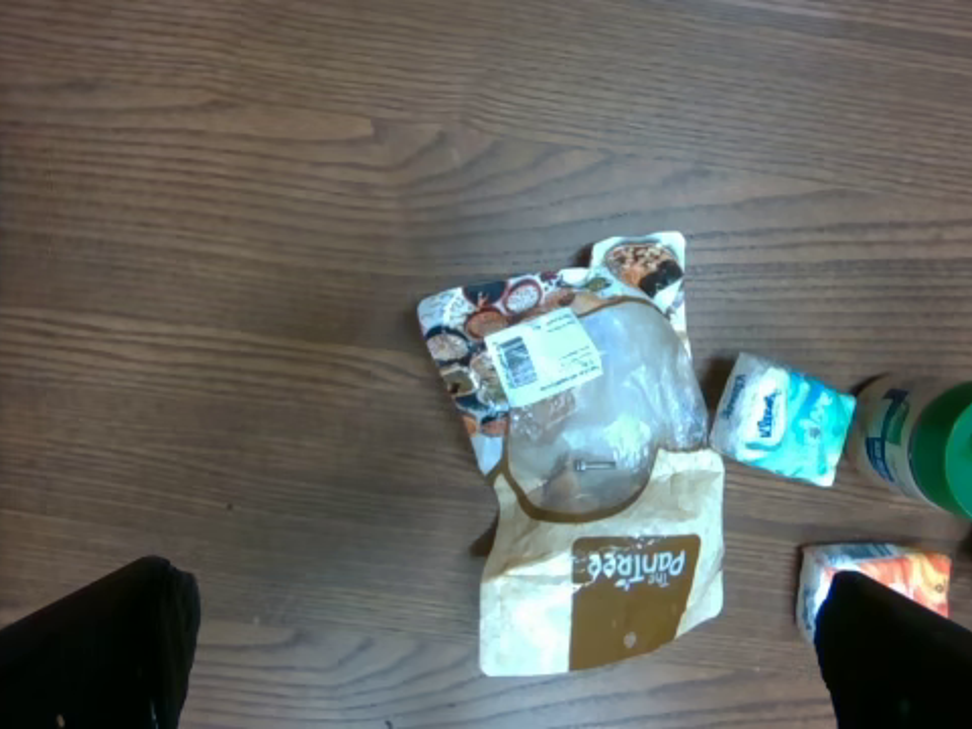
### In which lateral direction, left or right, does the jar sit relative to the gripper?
right

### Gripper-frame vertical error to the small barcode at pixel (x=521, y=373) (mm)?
down by 70

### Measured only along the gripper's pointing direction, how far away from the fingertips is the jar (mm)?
178

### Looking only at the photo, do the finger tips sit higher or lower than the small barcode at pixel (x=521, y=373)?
lower

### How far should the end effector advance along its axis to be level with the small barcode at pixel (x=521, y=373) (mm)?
211

